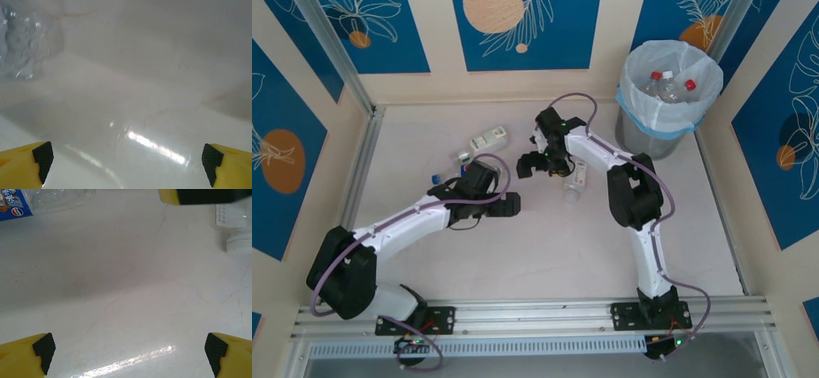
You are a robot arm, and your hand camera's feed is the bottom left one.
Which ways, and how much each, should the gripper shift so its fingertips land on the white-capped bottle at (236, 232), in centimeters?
right: 17.3, up: 3.9, forward: 18.7
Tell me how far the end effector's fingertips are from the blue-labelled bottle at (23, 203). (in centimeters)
13.6
